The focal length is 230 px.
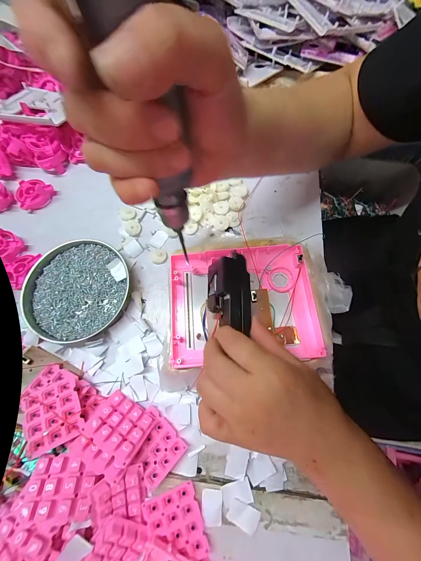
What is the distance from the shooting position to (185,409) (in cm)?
25.5

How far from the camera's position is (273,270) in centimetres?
28.1

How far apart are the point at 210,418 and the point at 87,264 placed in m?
0.252

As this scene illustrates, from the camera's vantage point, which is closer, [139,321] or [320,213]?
[139,321]

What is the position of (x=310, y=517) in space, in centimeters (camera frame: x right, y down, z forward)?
(9.7, 23.0, 22.0)

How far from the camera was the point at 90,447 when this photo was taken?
0.729 feet

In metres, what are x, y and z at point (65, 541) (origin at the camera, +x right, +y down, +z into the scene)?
(-0.129, 0.231, 0.201)

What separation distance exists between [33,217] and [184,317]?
0.993 feet

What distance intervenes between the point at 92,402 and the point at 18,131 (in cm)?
42.5

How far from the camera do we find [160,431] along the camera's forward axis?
0.252 metres

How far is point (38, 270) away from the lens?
30.7 centimetres

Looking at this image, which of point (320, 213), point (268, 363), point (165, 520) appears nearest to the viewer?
point (268, 363)

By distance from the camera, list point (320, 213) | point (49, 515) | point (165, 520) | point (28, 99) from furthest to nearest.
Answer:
point (28, 99) → point (320, 213) → point (165, 520) → point (49, 515)

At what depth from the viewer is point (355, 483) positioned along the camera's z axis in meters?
0.163

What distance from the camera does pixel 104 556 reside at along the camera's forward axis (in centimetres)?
20.1

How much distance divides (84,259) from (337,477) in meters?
0.350

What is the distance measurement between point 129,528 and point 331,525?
0.192m

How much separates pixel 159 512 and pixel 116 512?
4.0 cm

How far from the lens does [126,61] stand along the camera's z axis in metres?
0.075

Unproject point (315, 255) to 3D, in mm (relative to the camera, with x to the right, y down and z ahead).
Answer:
(143, -34, 308)

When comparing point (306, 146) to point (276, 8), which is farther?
point (276, 8)

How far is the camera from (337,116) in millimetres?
223

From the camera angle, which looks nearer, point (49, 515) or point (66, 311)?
point (49, 515)
